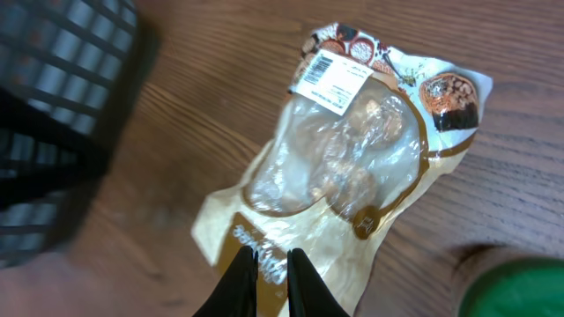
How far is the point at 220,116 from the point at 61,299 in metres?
0.316

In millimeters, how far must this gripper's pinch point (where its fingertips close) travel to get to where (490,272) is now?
86

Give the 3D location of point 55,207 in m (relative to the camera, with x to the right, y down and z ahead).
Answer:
(-0.265, 0.059, 0.335)

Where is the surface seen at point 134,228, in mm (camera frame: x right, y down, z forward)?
(-164, 80, 321)

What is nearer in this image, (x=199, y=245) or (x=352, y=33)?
(x=352, y=33)

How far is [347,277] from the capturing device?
188 millimetres

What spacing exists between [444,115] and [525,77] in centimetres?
5.6

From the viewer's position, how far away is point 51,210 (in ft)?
1.090

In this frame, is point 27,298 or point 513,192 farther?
point 27,298

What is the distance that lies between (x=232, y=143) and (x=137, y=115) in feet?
0.522

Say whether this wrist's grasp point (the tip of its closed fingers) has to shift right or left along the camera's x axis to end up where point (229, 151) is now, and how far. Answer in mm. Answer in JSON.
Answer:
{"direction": "left", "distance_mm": 48}

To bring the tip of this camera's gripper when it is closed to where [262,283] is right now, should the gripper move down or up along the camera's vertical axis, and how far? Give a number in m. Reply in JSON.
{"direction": "down", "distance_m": 0.058}

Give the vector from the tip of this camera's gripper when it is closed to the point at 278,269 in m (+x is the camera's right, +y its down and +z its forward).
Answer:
(-0.001, 0.044, 0.106)

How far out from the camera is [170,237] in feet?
0.960

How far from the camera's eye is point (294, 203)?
0.208m

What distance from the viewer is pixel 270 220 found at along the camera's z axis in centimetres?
21.1

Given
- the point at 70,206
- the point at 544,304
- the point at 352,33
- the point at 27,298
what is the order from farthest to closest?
the point at 27,298 > the point at 70,206 > the point at 352,33 > the point at 544,304

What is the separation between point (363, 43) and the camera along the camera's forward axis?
0.212 m

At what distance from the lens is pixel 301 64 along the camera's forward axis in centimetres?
23.3

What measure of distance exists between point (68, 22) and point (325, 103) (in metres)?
0.259

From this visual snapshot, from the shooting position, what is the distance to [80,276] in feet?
1.146

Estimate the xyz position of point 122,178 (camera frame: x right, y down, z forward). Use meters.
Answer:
(-0.193, 0.026, 0.349)

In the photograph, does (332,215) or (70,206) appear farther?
(70,206)

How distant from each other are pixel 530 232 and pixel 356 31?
0.564 ft

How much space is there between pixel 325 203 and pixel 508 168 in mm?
115

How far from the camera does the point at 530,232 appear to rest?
0.164 meters

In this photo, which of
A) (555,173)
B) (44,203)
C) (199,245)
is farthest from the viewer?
(44,203)
